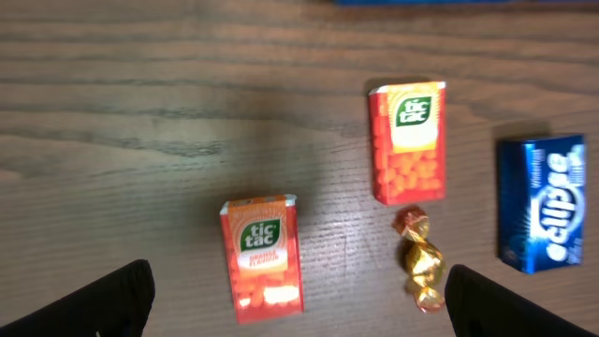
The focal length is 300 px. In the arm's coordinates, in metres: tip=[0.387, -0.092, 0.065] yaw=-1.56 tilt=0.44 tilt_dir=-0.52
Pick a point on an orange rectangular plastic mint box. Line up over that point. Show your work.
Orange rectangular plastic mint box: pixel (263, 257)
Spot straight below the gripper: (273, 228)
Offset right in the picture ≈ -0.004 m
Offset up in the picture ≈ -0.016 m
Picture right, in the arm's axes = (cos(yaw), sin(yaw)) = (cos(-1.56), sin(-1.56)) = (0.011, -1.000)
Picture up, in the arm's axes = (-sin(yaw), cos(yaw)) = (1.000, 0.011)
Move = offset right × picture right + offset up × picture up = -0.004 × (0.011, -1.000) + (-0.016) × (1.000, 0.011) = (-0.016, 0.004) m
Target = tip + move = (0.387, -0.092) + (-0.016, 0.004) = (0.371, -0.088) m
Length of the move = √((-0.016)² + 0.004²) = 0.016 m
Lined up to begin with (within 0.02 m)? 0.016 < 0.02, so yes
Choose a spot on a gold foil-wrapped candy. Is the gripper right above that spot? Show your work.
Gold foil-wrapped candy: pixel (420, 262)
Spot straight below the gripper: (273, 228)
Offset right in the picture ≈ 0.085 m
Offset up in the picture ≈ -0.023 m
Picture right, in the arm's axes = (cos(yaw), sin(yaw)) = (cos(-1.56), sin(-1.56)) = (0.011, -1.000)
Picture up, in the arm's axes = (-sin(yaw), cos(yaw)) = (1.000, 0.011)
Move = offset right × picture right + offset up × picture up = 0.085 × (0.011, -1.000) + (-0.023) × (1.000, 0.011) = (-0.022, -0.085) m
Target = tip + move = (0.387, -0.092) + (-0.022, -0.085) = (0.365, -0.177) m
Length of the move = √((-0.022)² + (-0.085)²) = 0.088 m
Lined up (within 0.02 m)? 0.088 ≥ 0.02, so no
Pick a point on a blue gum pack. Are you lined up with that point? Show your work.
Blue gum pack: pixel (542, 200)
Spot straight below the gripper: (273, 228)
Offset right in the picture ≈ 0.151 m
Offset up in the picture ≈ 0.013 m
Picture right, in the arm's axes = (cos(yaw), sin(yaw)) = (cos(-1.56), sin(-1.56)) = (0.011, -1.000)
Picture up, in the arm's axes = (-sin(yaw), cos(yaw)) = (1.000, 0.011)
Move = offset right × picture right + offset up × picture up = 0.151 × (0.011, -1.000) + 0.013 × (1.000, 0.011) = (0.015, -0.151) m
Target = tip + move = (0.387, -0.092) + (0.015, -0.151) = (0.402, -0.243) m
Length of the move = √(0.015² + (-0.151)²) = 0.152 m
Lined up (within 0.02 m)? 0.152 ≥ 0.02, so no
